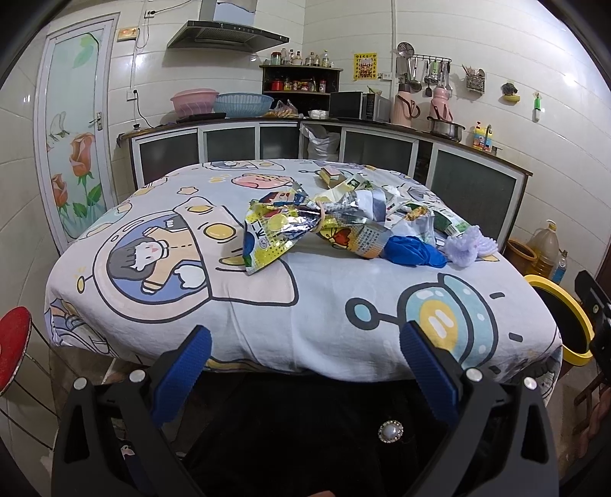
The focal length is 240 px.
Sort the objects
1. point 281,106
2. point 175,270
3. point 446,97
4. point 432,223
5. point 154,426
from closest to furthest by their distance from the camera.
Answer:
point 154,426
point 175,270
point 432,223
point 446,97
point 281,106

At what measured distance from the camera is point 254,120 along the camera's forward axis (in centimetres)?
151.6

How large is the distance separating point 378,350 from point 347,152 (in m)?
1.767

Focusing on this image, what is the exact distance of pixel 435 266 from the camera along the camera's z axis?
0.876ft

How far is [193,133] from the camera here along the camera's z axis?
124.5cm

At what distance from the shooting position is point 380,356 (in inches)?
7.02

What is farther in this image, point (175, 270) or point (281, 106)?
point (281, 106)

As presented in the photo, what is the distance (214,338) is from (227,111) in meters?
1.811

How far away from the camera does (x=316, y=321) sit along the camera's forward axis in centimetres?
19.3

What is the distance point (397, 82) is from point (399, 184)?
5.627ft

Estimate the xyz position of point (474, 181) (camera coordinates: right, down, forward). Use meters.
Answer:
(1.013, -0.471, 1.083)

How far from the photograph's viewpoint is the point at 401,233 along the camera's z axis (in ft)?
1.032

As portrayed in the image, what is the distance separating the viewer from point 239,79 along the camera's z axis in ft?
5.700

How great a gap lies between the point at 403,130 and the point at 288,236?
148.6cm

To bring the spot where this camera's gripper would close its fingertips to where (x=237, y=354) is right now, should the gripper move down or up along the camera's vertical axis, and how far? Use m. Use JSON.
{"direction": "down", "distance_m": 0.046}

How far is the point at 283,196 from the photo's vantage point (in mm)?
266

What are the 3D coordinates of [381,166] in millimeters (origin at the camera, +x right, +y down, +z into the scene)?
(548, -668, 1538)

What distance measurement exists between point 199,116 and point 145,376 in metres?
1.689

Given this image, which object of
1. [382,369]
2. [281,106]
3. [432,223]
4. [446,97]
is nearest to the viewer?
[382,369]

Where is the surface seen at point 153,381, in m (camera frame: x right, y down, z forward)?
(-0.054, 0.043, 0.062)

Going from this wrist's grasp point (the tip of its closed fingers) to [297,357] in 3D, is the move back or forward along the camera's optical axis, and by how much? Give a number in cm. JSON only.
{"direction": "forward", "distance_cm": 4.9}

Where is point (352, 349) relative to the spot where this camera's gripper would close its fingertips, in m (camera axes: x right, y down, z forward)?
(0.039, 0.039, 0.050)

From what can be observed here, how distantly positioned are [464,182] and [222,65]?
7.358ft

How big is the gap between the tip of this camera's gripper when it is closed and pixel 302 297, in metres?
0.078

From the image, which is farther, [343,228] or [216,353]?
[343,228]

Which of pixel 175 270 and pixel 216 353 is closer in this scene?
pixel 216 353

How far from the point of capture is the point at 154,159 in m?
1.154
